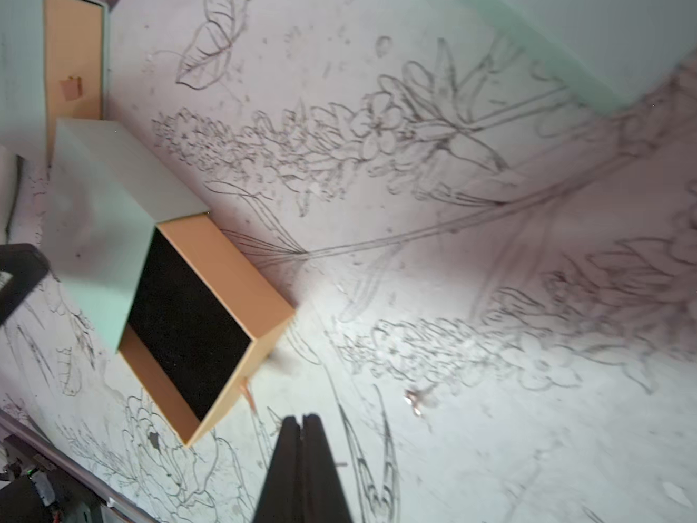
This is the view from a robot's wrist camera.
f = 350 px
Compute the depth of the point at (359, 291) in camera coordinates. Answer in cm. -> It's about 15.7 centimetres away.
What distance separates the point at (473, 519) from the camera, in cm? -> Its depth is about 16.1 centimetres.
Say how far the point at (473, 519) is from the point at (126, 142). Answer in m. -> Roughly 0.237 metres.
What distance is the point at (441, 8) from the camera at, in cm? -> Roughly 11.9 centimetres from the viewpoint.
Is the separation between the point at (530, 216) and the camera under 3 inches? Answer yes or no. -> No
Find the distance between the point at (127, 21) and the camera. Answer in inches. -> About 6.9 inches.
